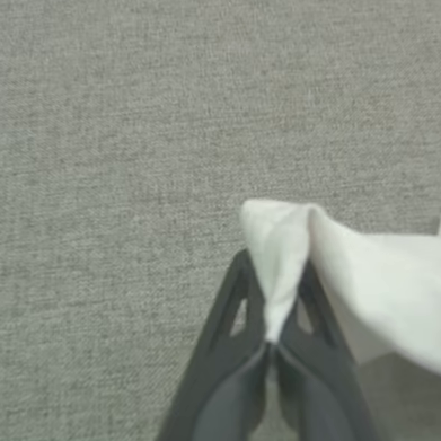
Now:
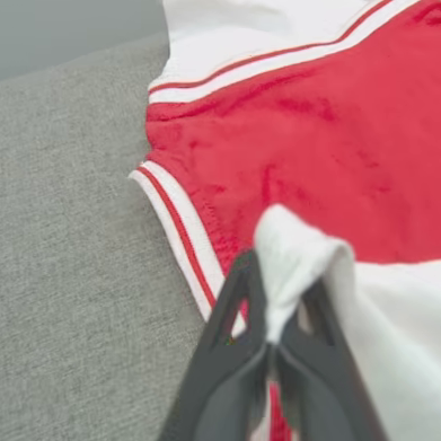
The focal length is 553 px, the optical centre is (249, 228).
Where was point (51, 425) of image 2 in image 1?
[64, 97]
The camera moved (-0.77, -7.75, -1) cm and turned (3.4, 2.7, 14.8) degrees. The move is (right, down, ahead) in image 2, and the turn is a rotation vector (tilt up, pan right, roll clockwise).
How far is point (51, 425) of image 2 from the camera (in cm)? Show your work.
In image 1: (64, 97)
Lens distortion: small
Corrected for the turn = (64, 97) rotated by (-3.4, -2.7, -14.8) degrees = (13, 184)
Shift in y = 184 - 425 = -241 px
Pixels from centre = 184 - 228 = -44 px
Depth = (focal length · move down - pixels from centre · move ahead) / shift = (553 · (-7.75) - (-44) · (-1)) / (-241) = (-4285.75 - 44) / (-241) = -4329.75 / (-241) = 18.0 cm
